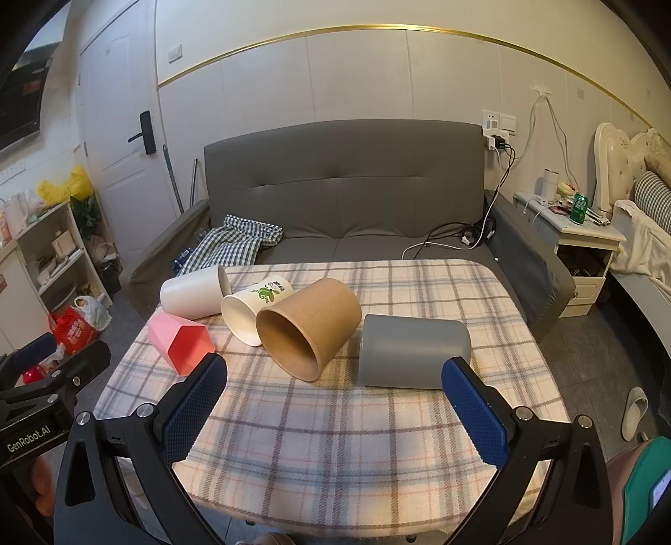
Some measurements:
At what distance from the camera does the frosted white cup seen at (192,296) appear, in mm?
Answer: 322
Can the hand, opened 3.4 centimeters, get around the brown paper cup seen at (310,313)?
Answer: No.
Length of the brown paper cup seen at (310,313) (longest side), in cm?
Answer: 11.6
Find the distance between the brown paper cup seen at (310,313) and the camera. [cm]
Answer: 23.9
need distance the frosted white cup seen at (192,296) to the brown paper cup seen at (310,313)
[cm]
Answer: 19.6
